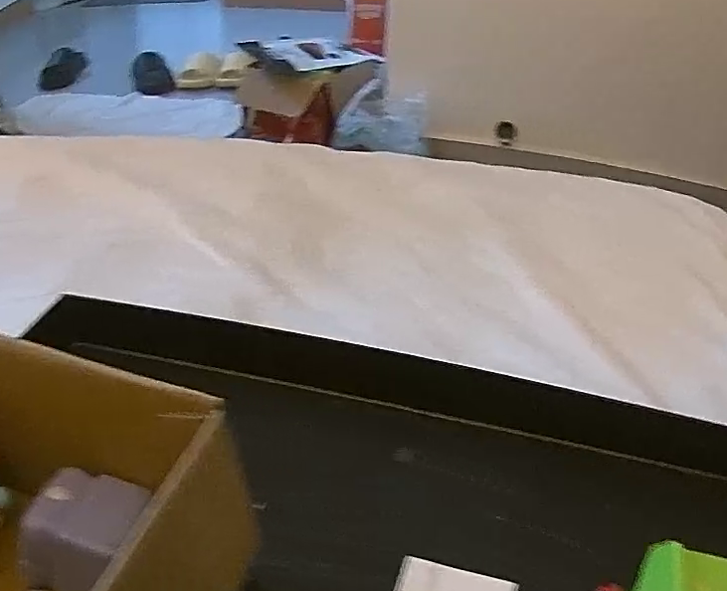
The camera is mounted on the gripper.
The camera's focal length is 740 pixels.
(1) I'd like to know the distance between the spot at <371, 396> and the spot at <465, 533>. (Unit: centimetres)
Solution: Just about 8.9 centimetres.
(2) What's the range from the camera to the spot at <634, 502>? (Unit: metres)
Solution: It's about 0.315 metres away.
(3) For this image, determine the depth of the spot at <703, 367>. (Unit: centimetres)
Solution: Estimated at 38.5 centimetres.
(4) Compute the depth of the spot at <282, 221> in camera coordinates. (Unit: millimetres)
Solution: Estimated at 506 millimetres.
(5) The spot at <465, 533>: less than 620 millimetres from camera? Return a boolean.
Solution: True
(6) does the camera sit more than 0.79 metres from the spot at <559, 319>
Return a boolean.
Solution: False
